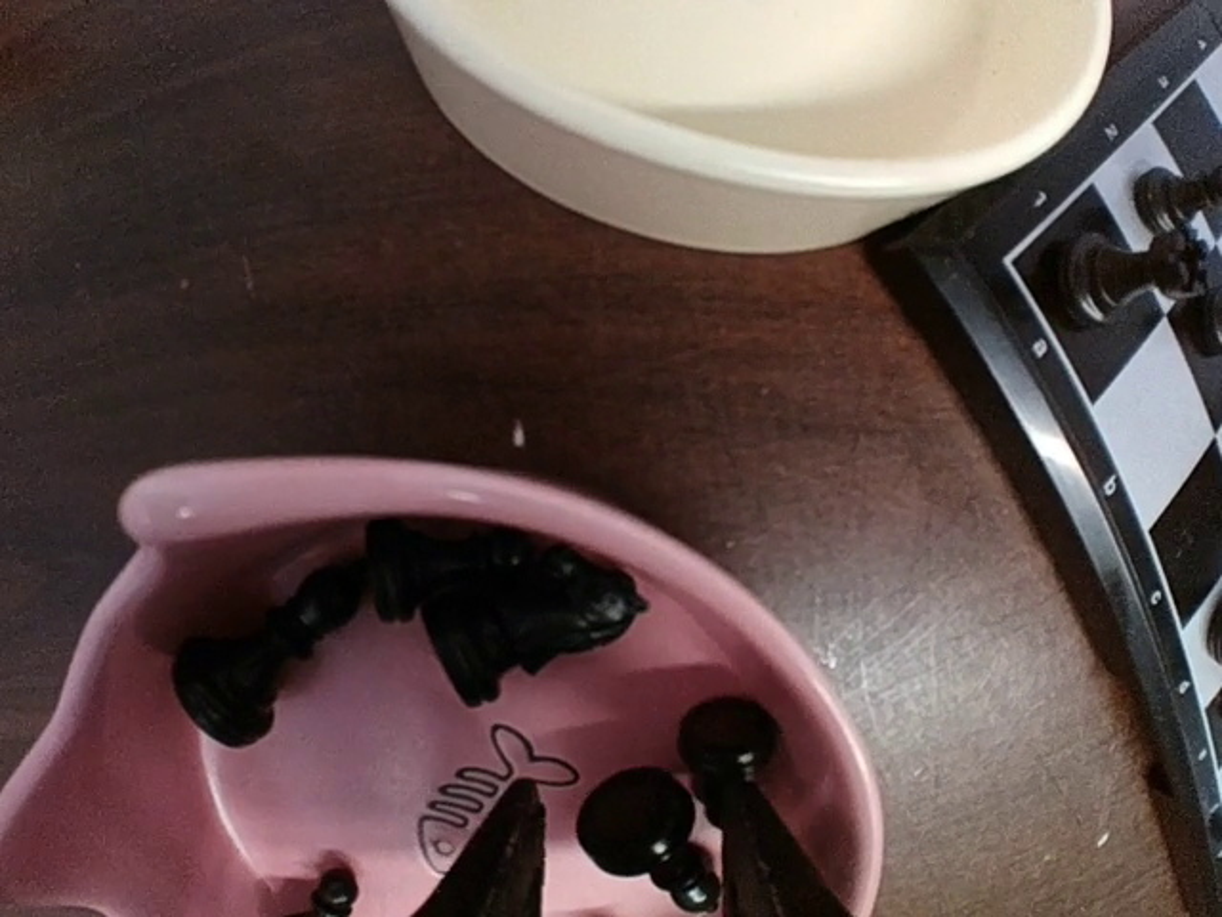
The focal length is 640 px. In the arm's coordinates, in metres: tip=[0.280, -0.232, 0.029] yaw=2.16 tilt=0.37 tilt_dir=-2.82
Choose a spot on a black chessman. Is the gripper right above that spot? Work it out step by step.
Black chessman: at (638, 816)
Where the gripper would land: (636, 807)
Error right in the picture ≈ 0.001 m
Error up in the picture ≈ -0.002 m
Picture right, in the arm's axes = (cos(yaw), sin(yaw)) = (cos(2.16), sin(2.16)) = (-0.556, 0.831)
Picture up, in the arm's axes = (-sin(yaw), cos(yaw)) = (-0.831, -0.556)
Move = error right × picture right + error up × picture up = 0.001 × (-0.556, 0.831) + (-0.002) × (-0.831, -0.556) = (0.001, 0.002) m
Target = tip + move = (0.280, -0.232) + (0.001, 0.002) = (0.281, -0.230) m
Length of the move = √(0.001² + 0.002²) = 0.002 m
Lined up (within 0.02 m)? 0.002 < 0.02, so yes
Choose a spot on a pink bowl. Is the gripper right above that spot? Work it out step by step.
Pink bowl: at (134, 816)
Where the gripper would land: (636, 807)
Error right in the picture ≈ -0.085 m
Error up in the picture ≈ -0.002 m
Picture right, in the arm's axes = (cos(yaw), sin(yaw)) = (cos(2.16), sin(2.16)) = (-0.556, 0.831)
Picture up, in the arm's axes = (-sin(yaw), cos(yaw)) = (-0.831, -0.556)
Move = error right × picture right + error up × picture up = -0.085 × (-0.556, 0.831) + (-0.002) × (-0.831, -0.556) = (0.049, -0.070) m
Target = tip + move = (0.280, -0.232) + (0.049, -0.070) = (0.329, -0.302) m
Length of the move = √(0.049² + (-0.070)²) = 0.085 m
Lined up (within 0.02 m)? 0.085 ≥ 0.02, so no
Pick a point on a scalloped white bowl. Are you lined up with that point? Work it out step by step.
Scalloped white bowl: at (728, 125)
Where the gripper would land: (636, 807)
Error right in the picture ≈ 0.016 m
Error up in the picture ≈ 0.110 m
Picture right, in the arm's axes = (cos(yaw), sin(yaw)) = (cos(2.16), sin(2.16)) = (-0.556, 0.831)
Picture up, in the arm's axes = (-sin(yaw), cos(yaw)) = (-0.831, -0.556)
Move = error right × picture right + error up × picture up = 0.016 × (-0.556, 0.831) + 0.110 × (-0.831, -0.556) = (-0.100, -0.048) m
Target = tip + move = (0.280, -0.232) + (-0.100, -0.048) = (0.180, -0.280) m
Length of the move = √((-0.100)² + (-0.048)²) = 0.111 m
Lined up (within 0.02 m)? 0.111 ≥ 0.02, so no
